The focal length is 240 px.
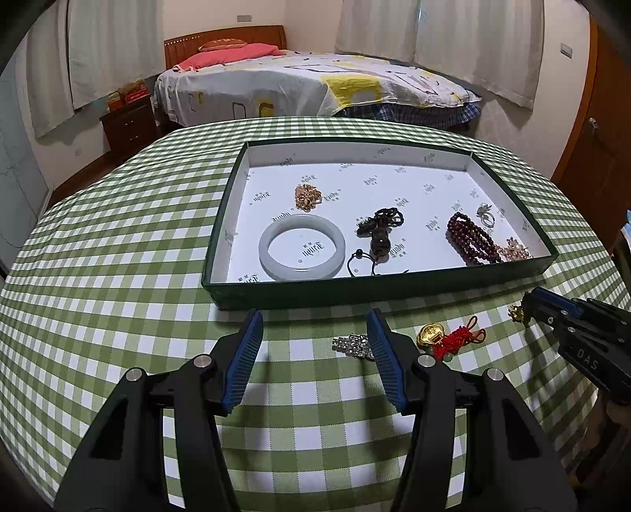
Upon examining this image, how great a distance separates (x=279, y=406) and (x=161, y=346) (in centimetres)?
9.2

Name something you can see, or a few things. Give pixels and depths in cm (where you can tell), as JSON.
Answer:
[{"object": "gold chain", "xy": [308, 197]}, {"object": "dark nightstand", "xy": [130, 124], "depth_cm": 128.9}, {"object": "bed", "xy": [316, 87], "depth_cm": 47.4}, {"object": "jade bangle", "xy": [302, 247]}, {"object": "black cord pendant", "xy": [381, 232]}, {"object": "rhinestone clip", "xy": [353, 345], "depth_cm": 14.5}]

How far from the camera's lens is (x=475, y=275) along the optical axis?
15.5 cm

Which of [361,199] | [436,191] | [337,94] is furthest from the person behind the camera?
[337,94]

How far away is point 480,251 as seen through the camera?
0.197 m

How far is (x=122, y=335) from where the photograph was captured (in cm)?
13.7

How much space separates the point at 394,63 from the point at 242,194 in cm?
189.6

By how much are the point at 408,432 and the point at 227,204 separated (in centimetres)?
21.8

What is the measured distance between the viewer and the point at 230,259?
7.44 inches

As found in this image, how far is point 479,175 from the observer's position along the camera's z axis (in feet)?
0.925

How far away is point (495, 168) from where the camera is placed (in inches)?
13.75

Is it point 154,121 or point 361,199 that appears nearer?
point 361,199

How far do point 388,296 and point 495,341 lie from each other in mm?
100

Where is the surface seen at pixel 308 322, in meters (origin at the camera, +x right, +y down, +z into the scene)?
(-0.004, 0.045, 0.158)

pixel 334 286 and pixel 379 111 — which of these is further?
pixel 379 111

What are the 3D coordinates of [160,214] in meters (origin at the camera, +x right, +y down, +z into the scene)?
(-0.174, -0.045, 0.230)

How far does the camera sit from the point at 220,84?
0.741 metres

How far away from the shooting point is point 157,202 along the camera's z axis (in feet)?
0.805
